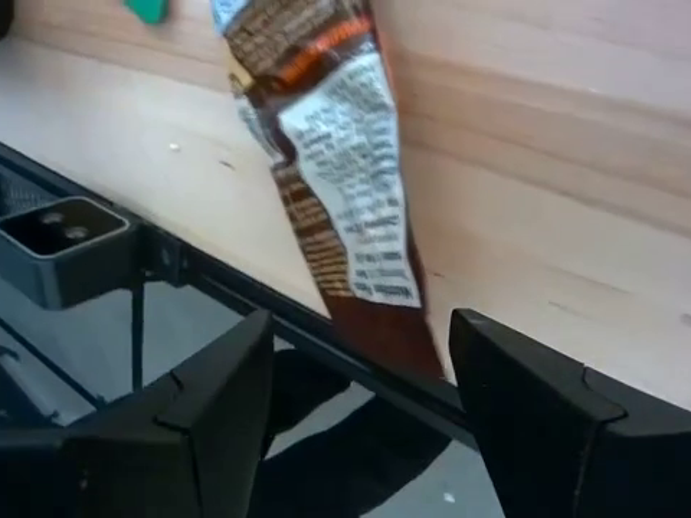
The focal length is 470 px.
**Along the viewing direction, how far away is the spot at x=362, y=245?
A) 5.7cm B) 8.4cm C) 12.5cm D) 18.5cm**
C

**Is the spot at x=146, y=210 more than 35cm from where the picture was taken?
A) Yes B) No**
B

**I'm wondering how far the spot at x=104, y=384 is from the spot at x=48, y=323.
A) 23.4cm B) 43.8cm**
B

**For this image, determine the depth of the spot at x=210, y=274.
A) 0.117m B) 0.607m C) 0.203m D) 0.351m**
C

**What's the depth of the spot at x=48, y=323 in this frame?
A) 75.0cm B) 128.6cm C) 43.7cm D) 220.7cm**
D

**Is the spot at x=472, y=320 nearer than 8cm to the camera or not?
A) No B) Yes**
A

